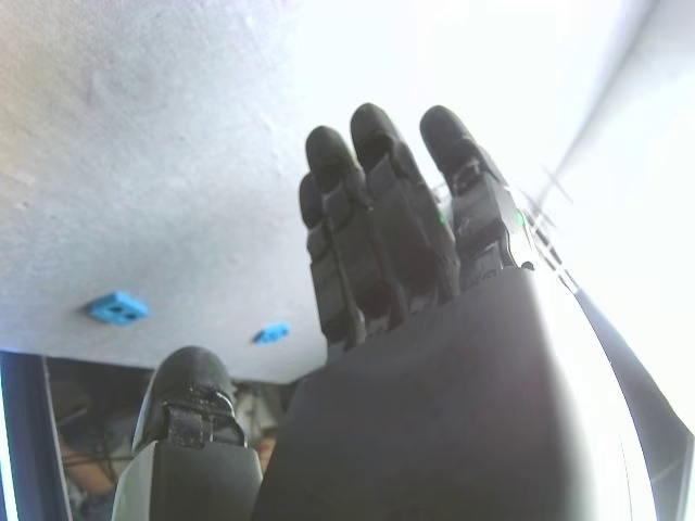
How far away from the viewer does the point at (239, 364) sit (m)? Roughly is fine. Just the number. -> 0.60
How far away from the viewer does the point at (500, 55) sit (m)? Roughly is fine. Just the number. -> 0.27
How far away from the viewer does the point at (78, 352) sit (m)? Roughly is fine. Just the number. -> 0.34
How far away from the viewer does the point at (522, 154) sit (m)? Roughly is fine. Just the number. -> 0.44
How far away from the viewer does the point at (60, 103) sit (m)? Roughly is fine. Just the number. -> 0.16
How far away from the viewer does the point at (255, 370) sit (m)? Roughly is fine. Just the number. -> 0.69
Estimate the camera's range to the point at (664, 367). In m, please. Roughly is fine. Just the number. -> 0.54
